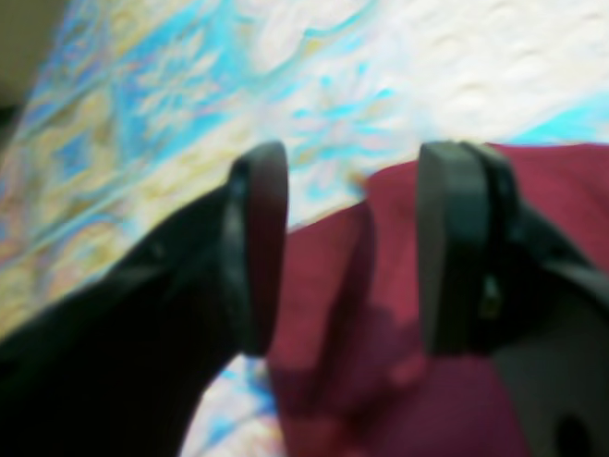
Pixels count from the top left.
the surface at (x=423, y=51) vs the surface at (x=584, y=388) farther = The surface at (x=423, y=51)
the surface at (x=297, y=63) range from camera = 275 mm
nearest pick (the surface at (x=519, y=112), the surface at (x=307, y=309)) = The surface at (x=519, y=112)
the surface at (x=436, y=424) depth = 207 mm
